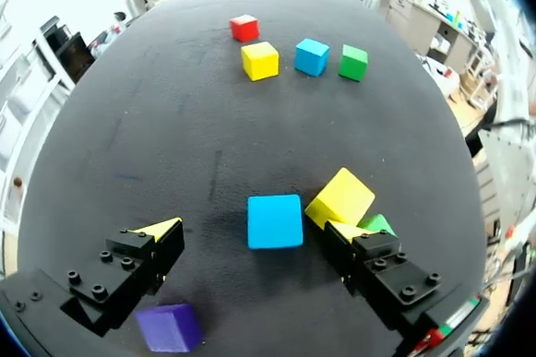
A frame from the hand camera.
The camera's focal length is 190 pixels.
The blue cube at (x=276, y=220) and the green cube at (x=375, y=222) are 0.06 metres apart.
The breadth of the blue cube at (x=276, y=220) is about 0.03 metres.
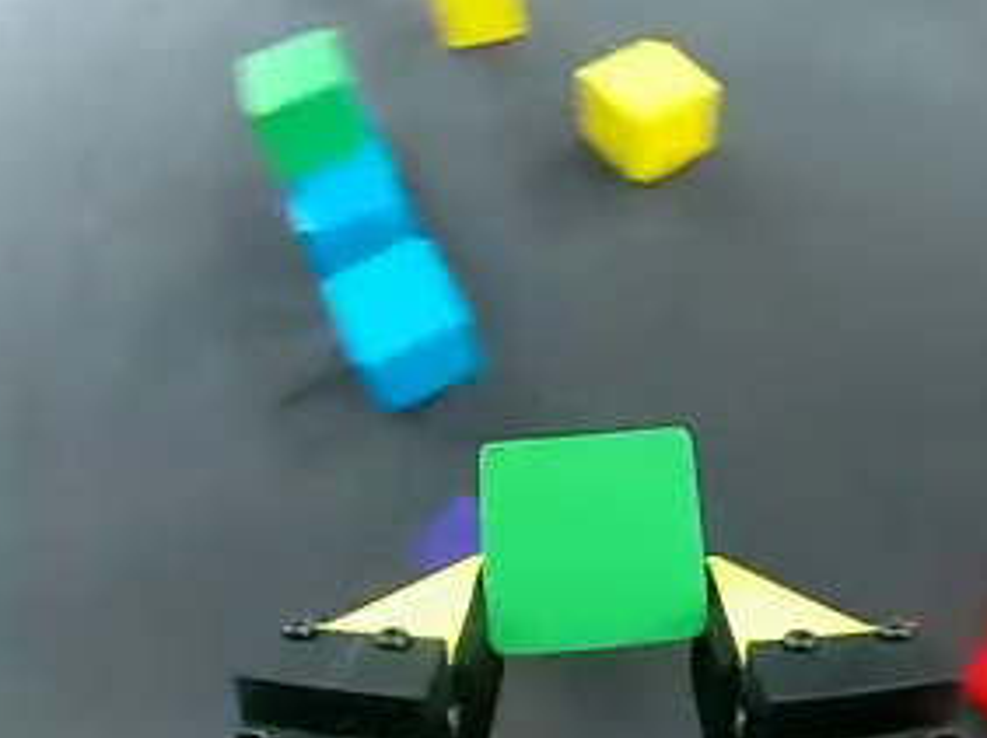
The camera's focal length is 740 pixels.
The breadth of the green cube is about 0.03 metres.
